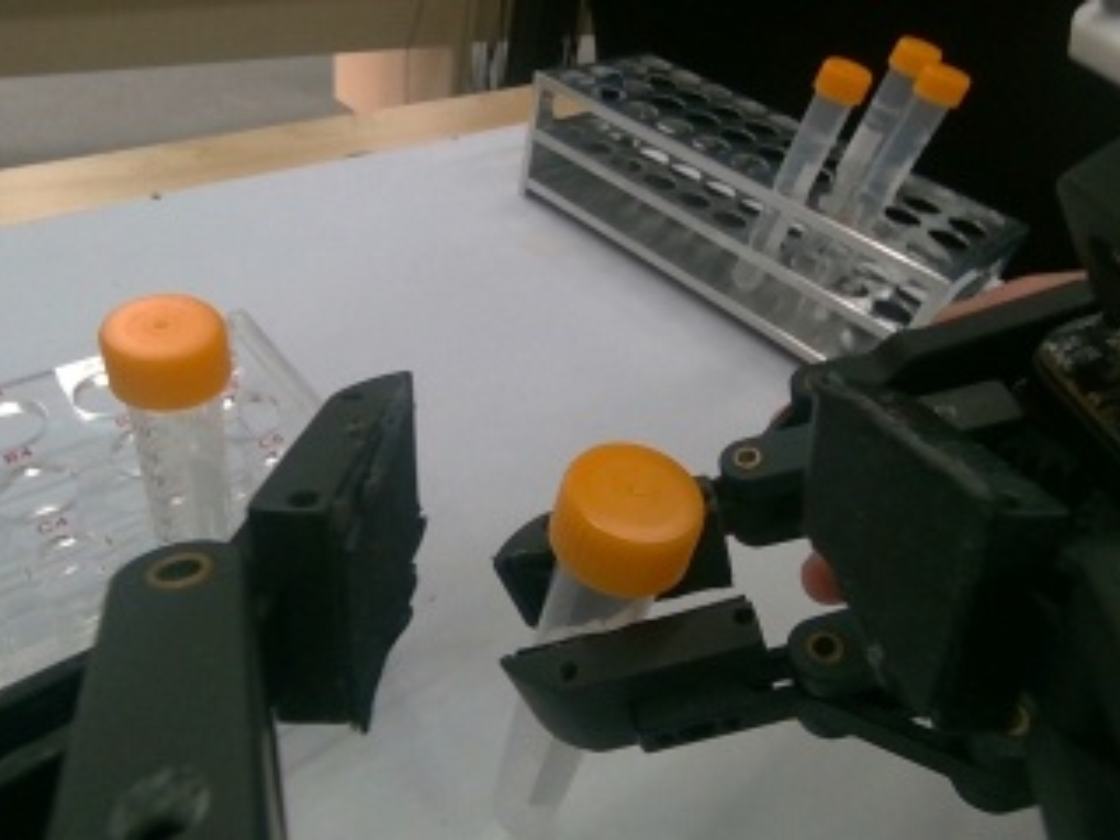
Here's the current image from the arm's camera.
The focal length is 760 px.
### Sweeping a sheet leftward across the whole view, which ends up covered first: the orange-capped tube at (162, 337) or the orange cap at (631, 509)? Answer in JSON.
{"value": "the orange cap"}

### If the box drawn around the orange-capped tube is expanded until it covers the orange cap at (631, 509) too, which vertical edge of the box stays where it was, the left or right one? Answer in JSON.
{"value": "left"}

